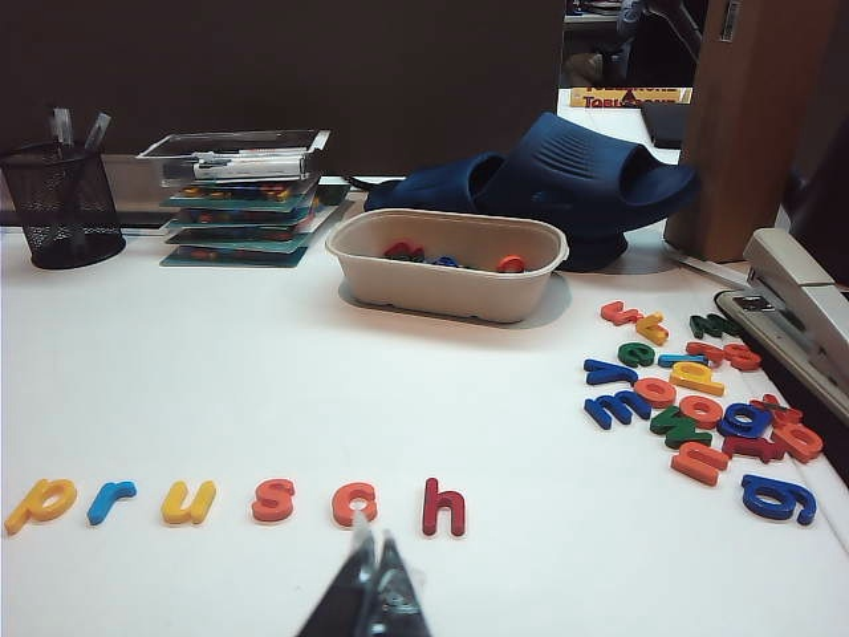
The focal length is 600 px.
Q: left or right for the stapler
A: Right.
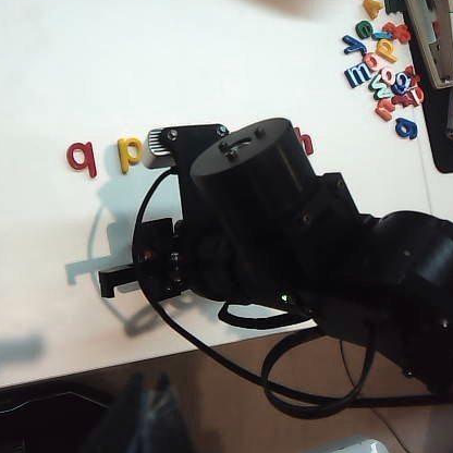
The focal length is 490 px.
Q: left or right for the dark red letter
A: Left.
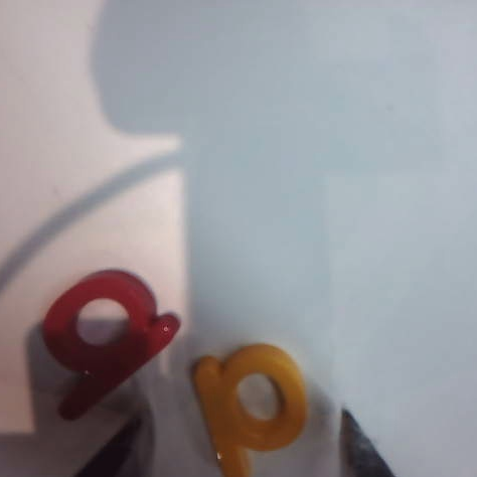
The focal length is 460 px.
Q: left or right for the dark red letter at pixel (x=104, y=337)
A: Left.
